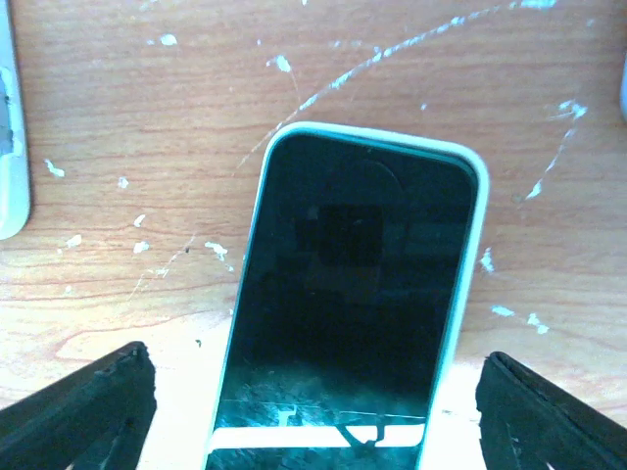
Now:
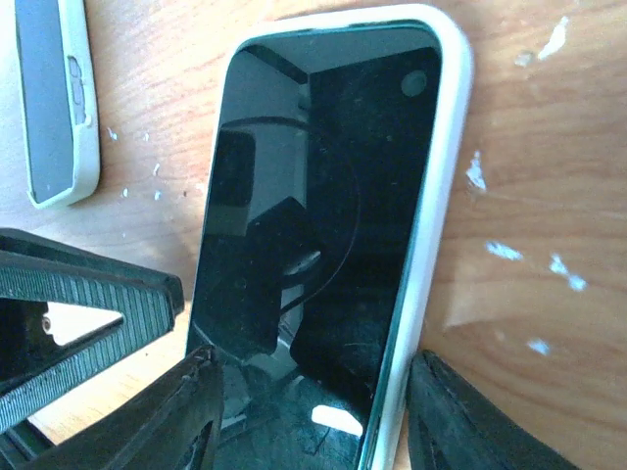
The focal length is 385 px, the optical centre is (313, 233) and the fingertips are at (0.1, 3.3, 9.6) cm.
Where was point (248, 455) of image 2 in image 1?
out of view
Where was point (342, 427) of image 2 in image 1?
[402, 443]
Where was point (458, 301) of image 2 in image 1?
[472, 343]
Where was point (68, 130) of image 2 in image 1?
out of view
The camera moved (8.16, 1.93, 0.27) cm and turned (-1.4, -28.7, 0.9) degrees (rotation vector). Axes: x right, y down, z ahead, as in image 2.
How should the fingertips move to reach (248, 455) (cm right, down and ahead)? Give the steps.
Match in image 1: out of view, so can't triangulate
Depth ≈ 11.4 cm
Right of the camera = (x - centre x) * depth / focal length = (248 - 313) * 11.4 / 385 = -1.9 cm
Down from the camera = (y - centre y) * depth / focal length = (455 - 233) * 11.4 / 385 = 6.6 cm
From the fingertips = (right, down, depth) - fingertips = (-1.9, 6.6, 11.4) - (0.1, 3.3, 9.6) = (-2.0, 3.3, 1.8) cm
Between the fingers? no
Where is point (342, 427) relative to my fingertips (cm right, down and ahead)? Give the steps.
Match in image 1: (402, 443)
Lens distortion: small
With the camera's turn undone = (402, 443) rotated by (1.4, 28.7, -0.9) degrees = (657, 489)
Shift in x = 657 - 342 = 315 px
Pixels from centre = 657 - 313 = 344 px
Depth = (focal length * move right - pixels from centre * move ahead) / shift = (385 * 8.16 - 344 * 0.27) / 315 = (3141.6 - 92.88) / 315 = 3048.72 / 315 = 9.7 cm
Right of the camera = (x - centre x) * depth / focal length = (342 - 313) * 9.7 / 385 = 0.7 cm
Down from the camera = (y - centre y) * depth / focal length = (427 - 233) * 9.7 / 385 = 4.9 cm
From the fingertips = (right, down, depth) - fingertips = (0.7, 4.9, 9.7) - (0.1, 3.3, 9.6) = (0.6, 1.6, 0.1) cm
Between the fingers? maybe
